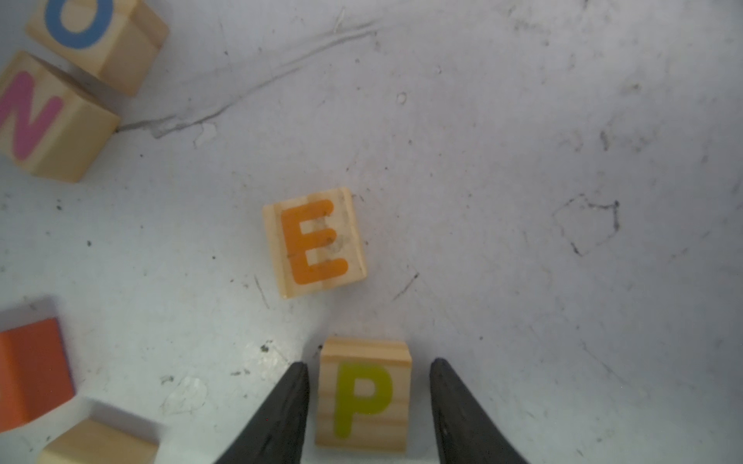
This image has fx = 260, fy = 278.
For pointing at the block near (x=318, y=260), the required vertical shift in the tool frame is up.
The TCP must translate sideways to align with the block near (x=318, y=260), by 1.7 cm to the left.
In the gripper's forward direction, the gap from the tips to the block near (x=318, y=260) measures 0.9 cm.
